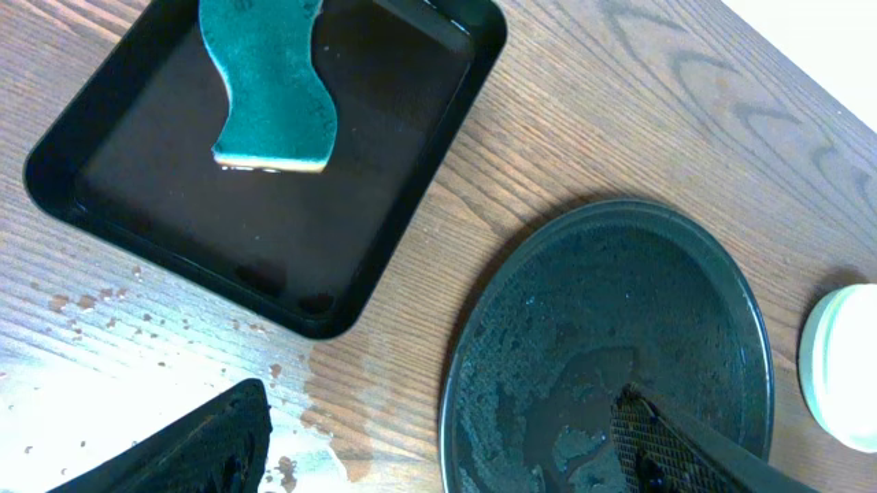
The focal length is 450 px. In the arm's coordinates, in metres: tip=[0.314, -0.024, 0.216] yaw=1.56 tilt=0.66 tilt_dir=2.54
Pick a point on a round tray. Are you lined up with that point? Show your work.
Round tray: at (618, 315)
Spot straight below the gripper: (310, 320)
Gap right in the picture ≈ 0.265 m
Gap up in the picture ≈ -0.002 m
Picture right, in the arm's axes = (cos(yaw), sin(yaw)) = (cos(1.56), sin(1.56)) = (0.011, 1.000)
Picture up, in the arm's axes = (-sin(yaw), cos(yaw)) = (-1.000, 0.011)
Move = gap right · picture right + gap up · picture up = 0.265 · (0.011, 1.000) + (-0.002) · (-1.000, 0.011) = (0.005, 0.265) m
Target = tip + move = (0.314, -0.024) + (0.005, 0.265) = (0.319, 0.241) m
Distance to move = √(0.005² + 0.265²) = 0.265 m
Lined up (within 0.02 m)? 0.265 ≥ 0.02, so no
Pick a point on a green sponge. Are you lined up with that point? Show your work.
Green sponge: at (267, 95)
Spot straight below the gripper: (310, 320)
Gap right in the picture ≈ -0.032 m
Gap up in the picture ≈ 0.139 m
Picture right, in the arm's axes = (cos(yaw), sin(yaw)) = (cos(1.56), sin(1.56)) = (0.011, 1.000)
Picture up, in the arm's axes = (-sin(yaw), cos(yaw)) = (-1.000, 0.011)
Move = gap right · picture right + gap up · picture up = -0.032 · (0.011, 1.000) + 0.139 · (-1.000, 0.011) = (-0.139, -0.030) m
Target = tip + move = (0.314, -0.024) + (-0.139, -0.030) = (0.175, -0.054) m
Distance to move = √((-0.139)² + (-0.030)²) = 0.142 m
Lined up (within 0.02 m)? 0.142 ≥ 0.02, so no
